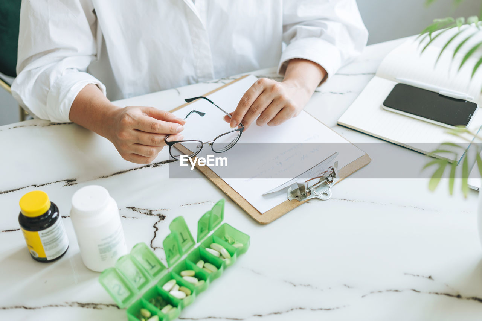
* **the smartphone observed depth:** 861 mm
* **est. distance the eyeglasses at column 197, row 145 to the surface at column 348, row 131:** 267 mm
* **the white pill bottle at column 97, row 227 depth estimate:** 594 mm
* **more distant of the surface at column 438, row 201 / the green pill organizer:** The surface at column 438, row 201
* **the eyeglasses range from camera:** 805 mm
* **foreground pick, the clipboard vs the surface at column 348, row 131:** The clipboard
